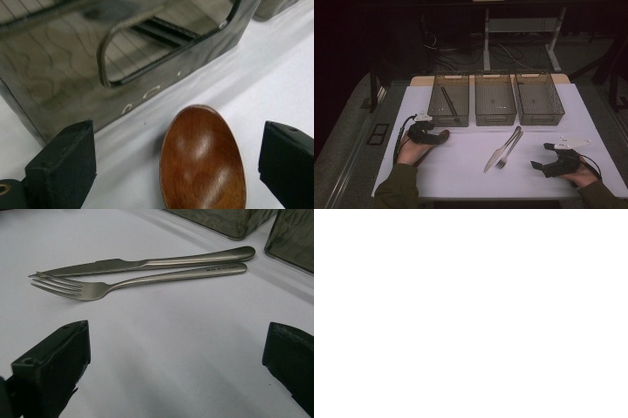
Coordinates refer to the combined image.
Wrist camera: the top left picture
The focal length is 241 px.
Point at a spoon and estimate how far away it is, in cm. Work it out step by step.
Location: (205, 179)
Edges: (159, 179), (244, 179)
Size in pixels = 244 − 159 = 85 px
Actual size ≈ 4.2 cm
Distance = focal length × actual size ÷ size in pixels = 241 × 4.2 ÷ 85 = 11.9 cm
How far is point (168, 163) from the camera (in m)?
0.12
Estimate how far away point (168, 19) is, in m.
0.18
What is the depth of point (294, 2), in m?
0.21
